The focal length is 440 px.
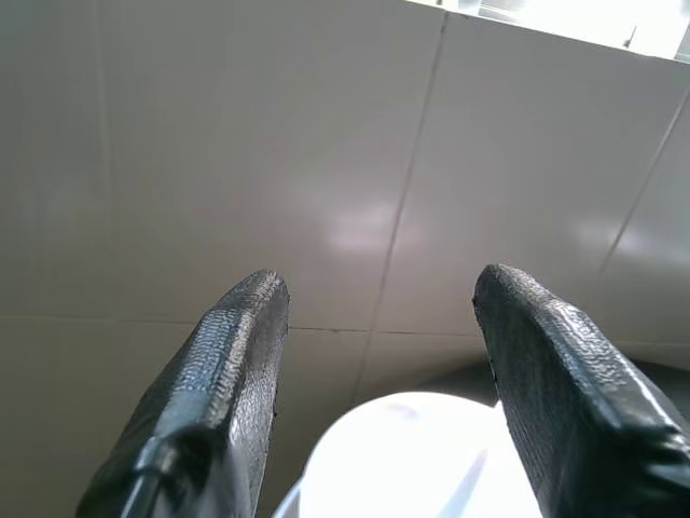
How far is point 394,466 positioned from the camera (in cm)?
21.9

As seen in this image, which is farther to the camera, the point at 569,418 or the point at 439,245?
the point at 439,245

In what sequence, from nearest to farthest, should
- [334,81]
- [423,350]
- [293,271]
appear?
[334,81] → [293,271] → [423,350]

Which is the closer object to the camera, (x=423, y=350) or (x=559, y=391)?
(x=559, y=391)

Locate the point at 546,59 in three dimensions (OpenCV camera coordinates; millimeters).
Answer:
(131, -126, 282)

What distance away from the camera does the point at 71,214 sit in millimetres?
281

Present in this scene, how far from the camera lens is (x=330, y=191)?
11.89 inches

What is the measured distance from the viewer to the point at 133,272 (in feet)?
1.01

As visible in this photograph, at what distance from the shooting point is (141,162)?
10.70 inches

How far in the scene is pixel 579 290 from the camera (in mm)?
381

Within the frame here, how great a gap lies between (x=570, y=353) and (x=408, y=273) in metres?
0.28

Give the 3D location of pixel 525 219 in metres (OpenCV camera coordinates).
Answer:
(0.140, -0.027, 0.337)

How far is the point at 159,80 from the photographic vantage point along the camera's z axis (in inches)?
9.86

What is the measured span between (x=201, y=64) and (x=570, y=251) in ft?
1.02

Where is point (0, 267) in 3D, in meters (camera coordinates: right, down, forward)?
(-0.231, 0.008, 0.292)

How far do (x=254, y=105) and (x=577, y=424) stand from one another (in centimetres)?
25.1

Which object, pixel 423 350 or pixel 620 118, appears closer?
pixel 620 118

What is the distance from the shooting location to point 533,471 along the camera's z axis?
2.89 inches

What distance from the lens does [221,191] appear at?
0.29 metres

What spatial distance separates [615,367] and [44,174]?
309 millimetres

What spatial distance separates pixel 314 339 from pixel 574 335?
30.8 centimetres

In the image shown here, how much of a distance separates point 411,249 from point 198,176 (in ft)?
0.53

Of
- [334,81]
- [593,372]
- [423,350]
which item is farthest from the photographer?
[423,350]
